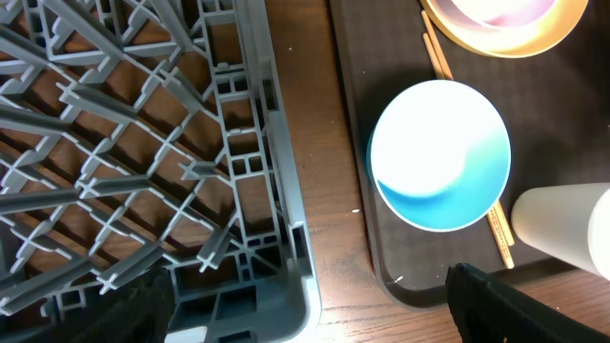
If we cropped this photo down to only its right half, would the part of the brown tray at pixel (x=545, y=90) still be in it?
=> Yes.
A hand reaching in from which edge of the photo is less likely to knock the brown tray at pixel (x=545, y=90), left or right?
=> Left.
